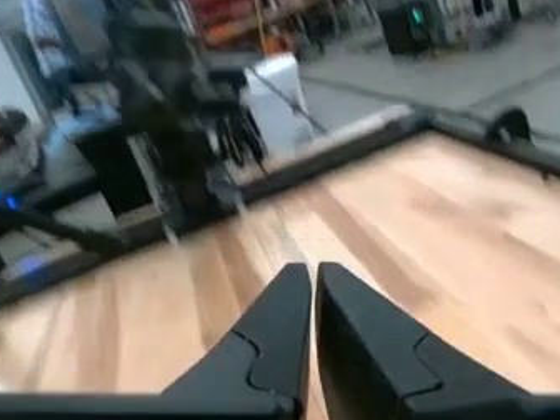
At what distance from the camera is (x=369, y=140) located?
0.886 metres

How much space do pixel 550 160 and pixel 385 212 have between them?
188 millimetres

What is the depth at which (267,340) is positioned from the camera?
0.072 metres

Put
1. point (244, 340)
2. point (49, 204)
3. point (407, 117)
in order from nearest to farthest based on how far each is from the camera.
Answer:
point (244, 340), point (407, 117), point (49, 204)

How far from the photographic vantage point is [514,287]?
446 millimetres

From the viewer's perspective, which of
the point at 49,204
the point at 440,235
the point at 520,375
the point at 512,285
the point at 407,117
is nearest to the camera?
the point at 520,375

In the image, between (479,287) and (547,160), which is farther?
(547,160)

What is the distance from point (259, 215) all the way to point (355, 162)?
18.1 centimetres

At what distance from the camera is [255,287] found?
596 mm

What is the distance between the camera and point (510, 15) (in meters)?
5.164

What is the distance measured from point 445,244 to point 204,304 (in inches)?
10.45

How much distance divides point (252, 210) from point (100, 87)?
0.303m

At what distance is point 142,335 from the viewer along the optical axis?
58.5cm

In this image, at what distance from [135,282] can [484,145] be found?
49.7 centimetres

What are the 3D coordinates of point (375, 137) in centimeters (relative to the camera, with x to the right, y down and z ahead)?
(15.5, -11.9, 88.8)

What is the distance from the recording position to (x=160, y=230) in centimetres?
83.1

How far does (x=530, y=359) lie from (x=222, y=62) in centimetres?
43.9

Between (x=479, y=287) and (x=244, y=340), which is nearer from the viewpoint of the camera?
(x=244, y=340)

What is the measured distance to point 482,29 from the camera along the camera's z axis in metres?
5.086

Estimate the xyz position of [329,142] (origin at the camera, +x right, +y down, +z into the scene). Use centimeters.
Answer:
(8.3, -11.6, 93.1)

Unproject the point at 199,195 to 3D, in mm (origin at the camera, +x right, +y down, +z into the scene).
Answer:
(-123, -22, 818)

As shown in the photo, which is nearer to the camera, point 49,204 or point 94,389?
point 94,389

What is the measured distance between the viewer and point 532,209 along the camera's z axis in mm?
547
